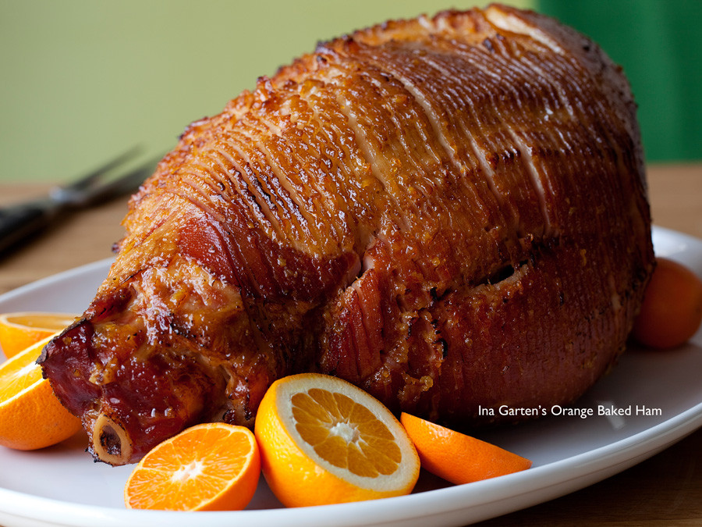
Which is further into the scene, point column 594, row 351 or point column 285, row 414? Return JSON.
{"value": "point column 594, row 351"}

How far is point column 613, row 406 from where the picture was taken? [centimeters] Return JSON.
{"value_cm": 58.0}

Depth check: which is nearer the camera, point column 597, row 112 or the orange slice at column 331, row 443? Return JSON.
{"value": "orange slice at column 331, row 443"}

